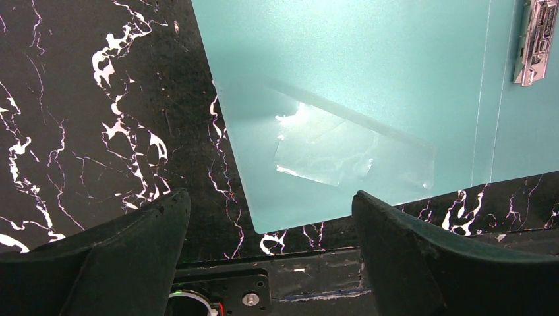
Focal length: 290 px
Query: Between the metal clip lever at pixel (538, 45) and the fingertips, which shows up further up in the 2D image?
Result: The metal clip lever at pixel (538, 45).
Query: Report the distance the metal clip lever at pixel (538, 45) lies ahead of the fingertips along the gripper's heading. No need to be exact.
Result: 15 centimetres.
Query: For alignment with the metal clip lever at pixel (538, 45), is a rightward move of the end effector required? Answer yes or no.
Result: Yes.
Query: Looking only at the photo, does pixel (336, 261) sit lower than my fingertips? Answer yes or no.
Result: Yes.
